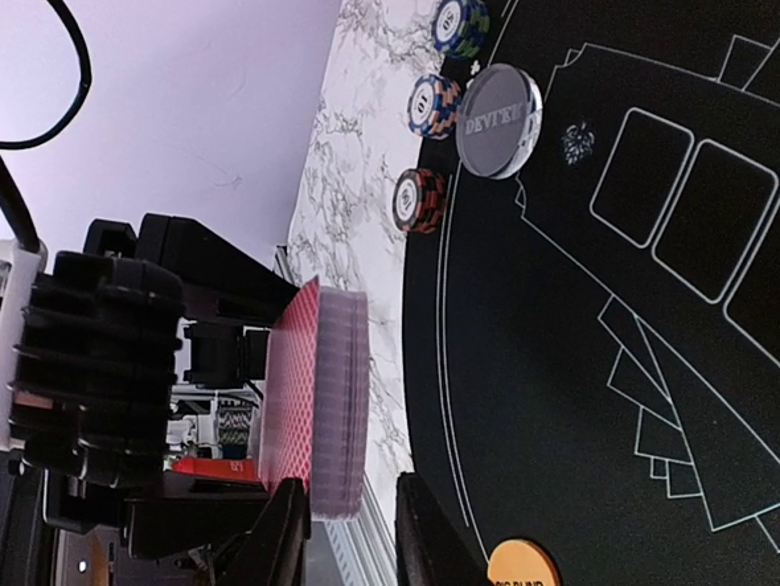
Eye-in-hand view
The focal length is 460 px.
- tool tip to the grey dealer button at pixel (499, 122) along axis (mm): 159
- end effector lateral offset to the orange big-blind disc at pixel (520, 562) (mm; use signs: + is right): +79
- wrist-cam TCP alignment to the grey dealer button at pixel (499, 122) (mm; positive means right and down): (+76, -59)
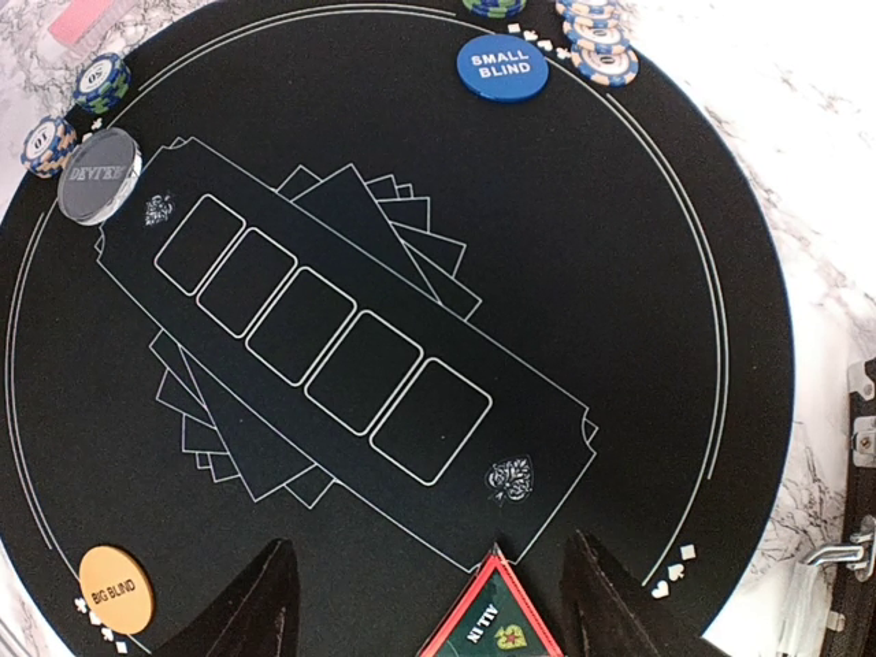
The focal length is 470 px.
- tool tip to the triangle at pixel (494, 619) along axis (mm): 39
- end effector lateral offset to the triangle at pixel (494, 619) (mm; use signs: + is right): +28
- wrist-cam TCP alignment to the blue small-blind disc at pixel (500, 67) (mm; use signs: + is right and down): (+39, -113)
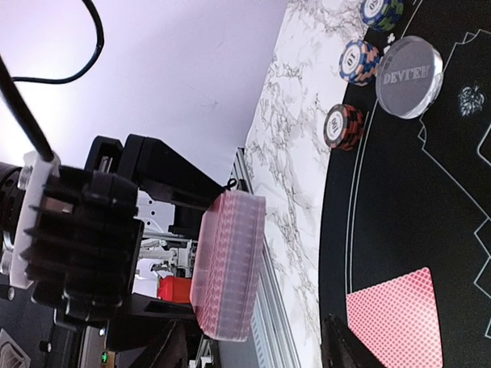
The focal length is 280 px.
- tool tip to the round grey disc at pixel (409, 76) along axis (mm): 113
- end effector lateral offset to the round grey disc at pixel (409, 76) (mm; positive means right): +106
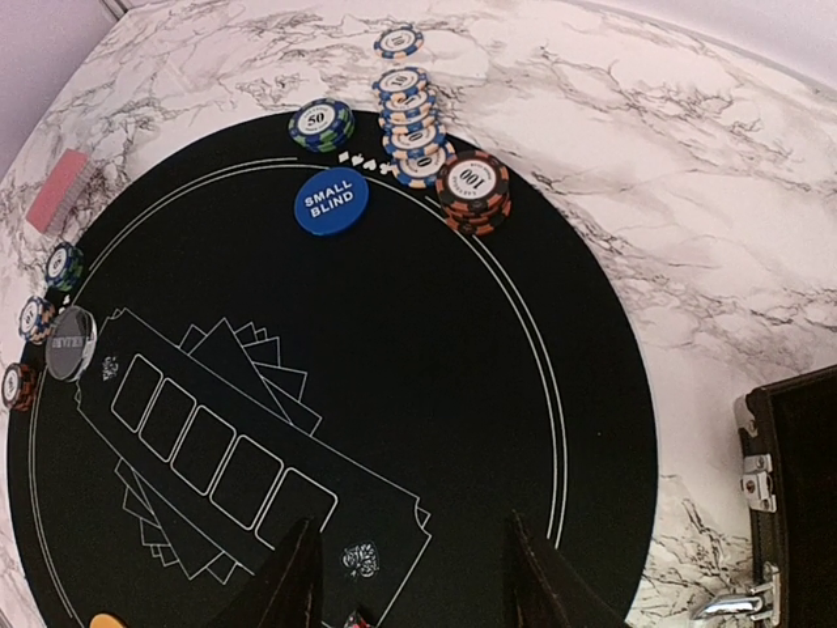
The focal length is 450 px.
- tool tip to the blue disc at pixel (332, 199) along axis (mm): 210
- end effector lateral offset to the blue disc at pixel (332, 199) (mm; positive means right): -46
